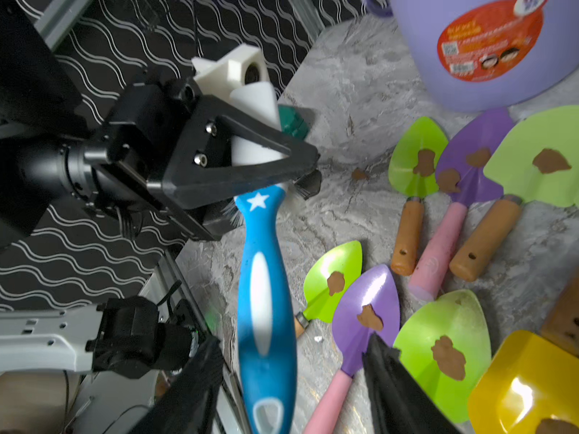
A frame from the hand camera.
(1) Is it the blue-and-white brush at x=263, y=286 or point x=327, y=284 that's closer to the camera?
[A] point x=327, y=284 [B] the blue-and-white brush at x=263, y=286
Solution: B
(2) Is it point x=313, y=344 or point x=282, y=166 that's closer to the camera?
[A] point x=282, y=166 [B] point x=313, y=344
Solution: A
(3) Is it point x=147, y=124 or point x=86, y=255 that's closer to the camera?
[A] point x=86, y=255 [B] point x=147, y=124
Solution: B
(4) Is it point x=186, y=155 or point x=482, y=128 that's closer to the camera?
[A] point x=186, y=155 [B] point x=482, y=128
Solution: A
